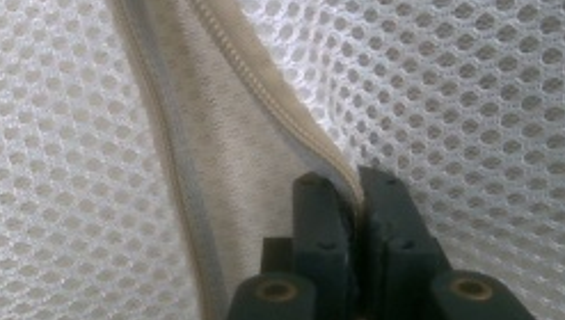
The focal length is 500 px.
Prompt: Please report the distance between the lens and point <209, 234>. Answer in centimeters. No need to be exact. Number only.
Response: 12

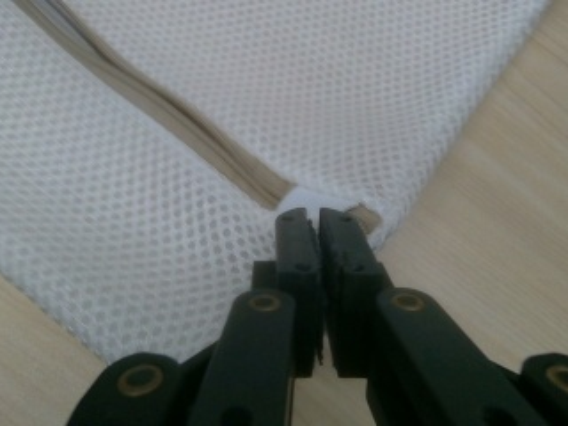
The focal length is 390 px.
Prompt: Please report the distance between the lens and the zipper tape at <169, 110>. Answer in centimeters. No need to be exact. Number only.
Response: 16

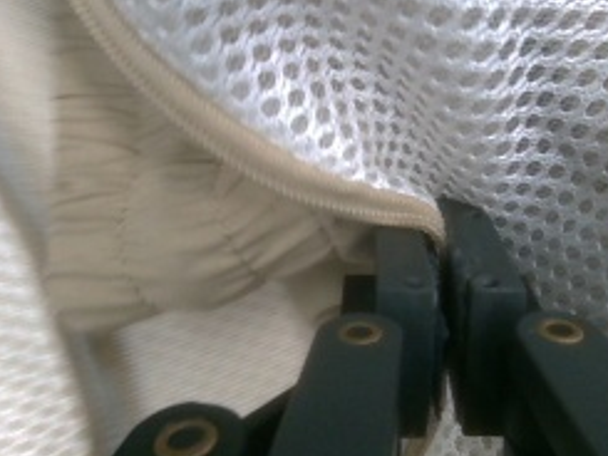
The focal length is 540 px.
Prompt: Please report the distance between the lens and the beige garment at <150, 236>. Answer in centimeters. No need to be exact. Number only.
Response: 12

